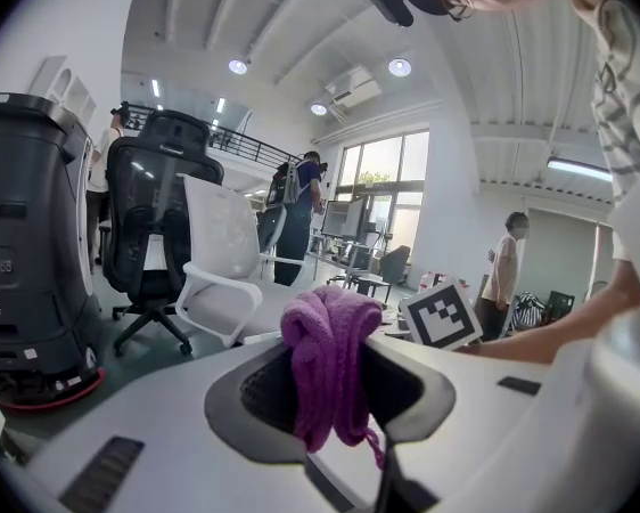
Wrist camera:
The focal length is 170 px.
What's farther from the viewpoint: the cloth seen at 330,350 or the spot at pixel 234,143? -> The spot at pixel 234,143 is further.
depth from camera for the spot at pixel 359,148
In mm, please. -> About 5346mm from the camera.
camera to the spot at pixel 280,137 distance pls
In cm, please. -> 536.1cm.
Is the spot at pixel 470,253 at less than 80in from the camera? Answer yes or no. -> No.
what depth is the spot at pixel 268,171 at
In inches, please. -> I'd estimate 209.5in.
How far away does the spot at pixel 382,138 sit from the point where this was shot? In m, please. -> I'd say 4.688m.
